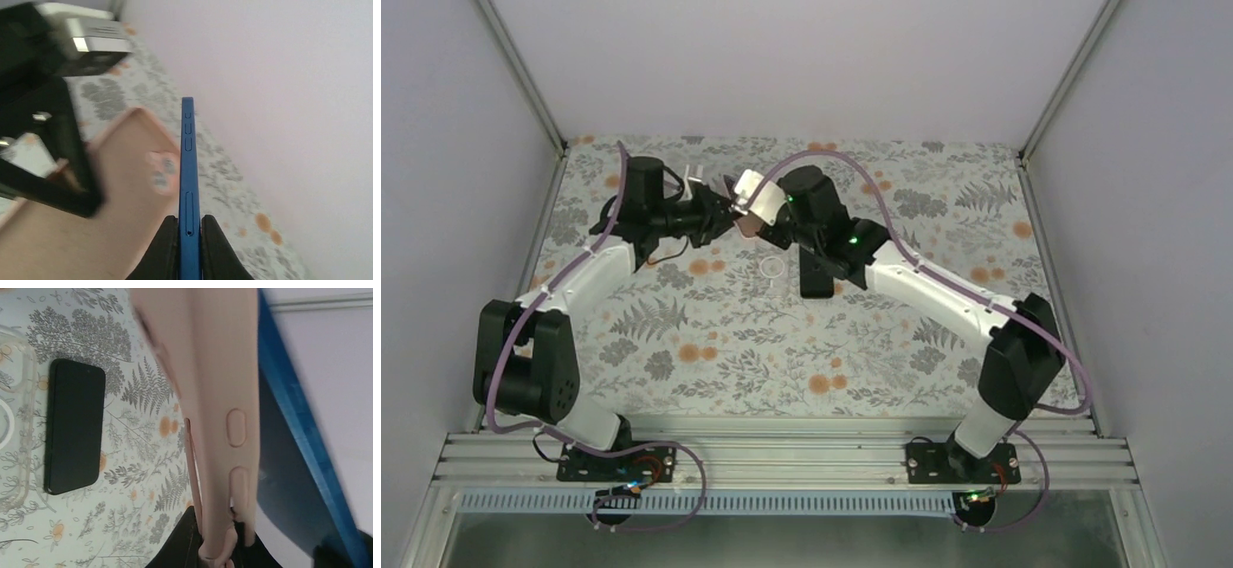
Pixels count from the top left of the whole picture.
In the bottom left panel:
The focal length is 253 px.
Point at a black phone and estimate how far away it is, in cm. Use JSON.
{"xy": [74, 425], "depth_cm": 28.5}
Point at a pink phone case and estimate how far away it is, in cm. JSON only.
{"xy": [212, 404], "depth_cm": 4.8}
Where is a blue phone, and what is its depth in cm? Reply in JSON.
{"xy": [294, 434], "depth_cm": 5.7}
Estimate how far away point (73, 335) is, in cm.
28.2
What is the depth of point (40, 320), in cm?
24.6
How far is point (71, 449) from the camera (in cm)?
28.4
